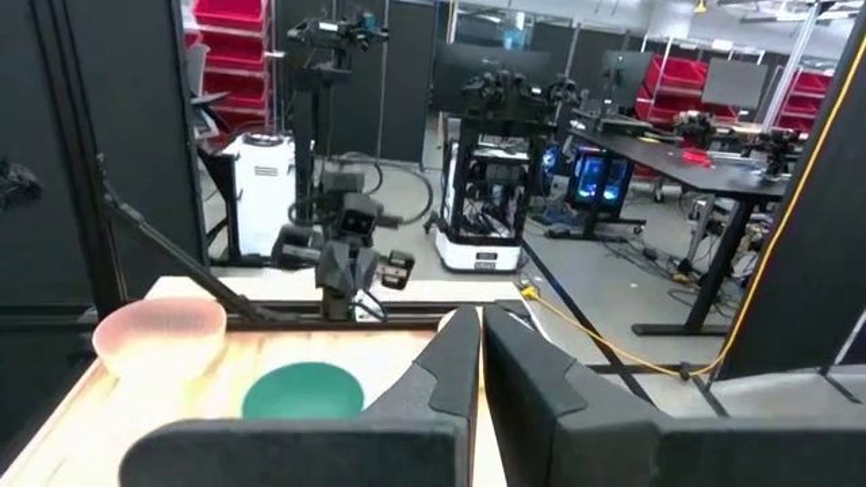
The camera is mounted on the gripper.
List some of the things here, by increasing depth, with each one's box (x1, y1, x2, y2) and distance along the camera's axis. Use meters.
green bowl: [242, 363, 364, 419], 0.593 m
pink translucent bowl: [92, 298, 227, 380], 0.708 m
black desk: [572, 130, 786, 337], 2.172 m
computer monitor: [432, 43, 556, 114], 2.574 m
computer monitor: [599, 50, 654, 108], 3.537 m
red storage bin: [202, 31, 265, 72], 3.904 m
red storage bin: [204, 72, 268, 112], 4.075 m
computer monitor: [701, 58, 767, 110], 4.243 m
red storage bin: [793, 73, 831, 93], 4.360 m
red storage bin: [782, 96, 820, 115], 4.447 m
red storage bin: [647, 55, 708, 91], 4.804 m

